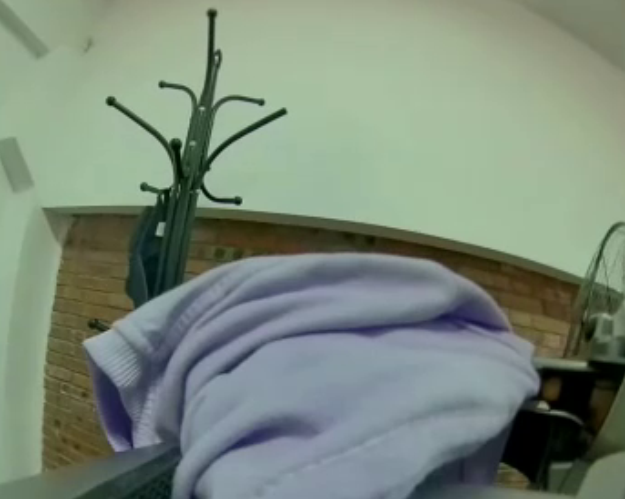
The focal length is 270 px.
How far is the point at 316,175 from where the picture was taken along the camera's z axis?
0.872 metres

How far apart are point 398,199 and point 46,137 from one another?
1366 millimetres

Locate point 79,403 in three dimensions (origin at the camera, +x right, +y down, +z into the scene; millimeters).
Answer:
(-872, 582, 686)

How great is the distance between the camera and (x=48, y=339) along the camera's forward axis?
740 mm

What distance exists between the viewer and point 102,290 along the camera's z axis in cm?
83.1

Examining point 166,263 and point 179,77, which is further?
point 179,77

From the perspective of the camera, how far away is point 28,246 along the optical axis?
690 millimetres

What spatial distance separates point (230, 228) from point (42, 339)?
36.52 inches

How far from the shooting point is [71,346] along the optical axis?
749mm

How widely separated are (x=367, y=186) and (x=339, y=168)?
9.8 centimetres

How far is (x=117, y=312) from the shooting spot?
2.672ft

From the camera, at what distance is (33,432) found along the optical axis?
0.575m

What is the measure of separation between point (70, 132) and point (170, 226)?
930 millimetres

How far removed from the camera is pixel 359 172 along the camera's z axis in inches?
35.07

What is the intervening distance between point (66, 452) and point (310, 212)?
1.347m

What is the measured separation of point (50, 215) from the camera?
31.57 inches

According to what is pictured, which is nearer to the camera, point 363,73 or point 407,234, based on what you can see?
point 407,234

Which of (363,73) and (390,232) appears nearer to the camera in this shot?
(390,232)

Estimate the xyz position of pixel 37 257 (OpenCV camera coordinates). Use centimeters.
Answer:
(-105.0, -2.7, 73.3)

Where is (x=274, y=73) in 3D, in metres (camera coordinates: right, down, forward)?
(-0.101, -0.651, 0.980)

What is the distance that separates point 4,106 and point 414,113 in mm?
1522
